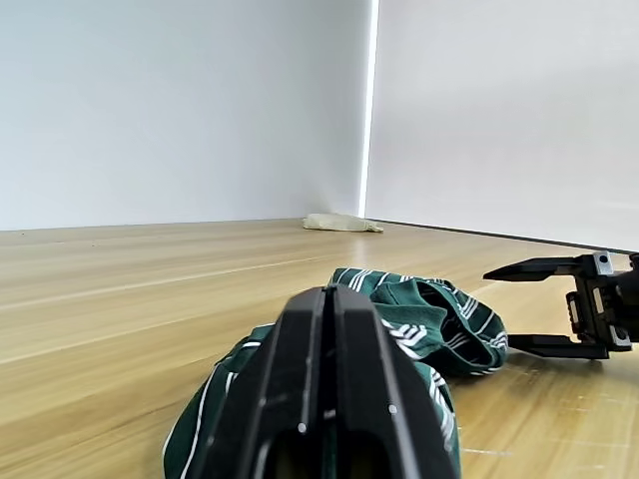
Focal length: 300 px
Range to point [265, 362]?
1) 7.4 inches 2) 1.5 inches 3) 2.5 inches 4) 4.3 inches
3) 2.5 inches

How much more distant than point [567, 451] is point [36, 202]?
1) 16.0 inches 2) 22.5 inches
1) 16.0 inches

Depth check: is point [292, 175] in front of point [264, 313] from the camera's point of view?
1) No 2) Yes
1) No

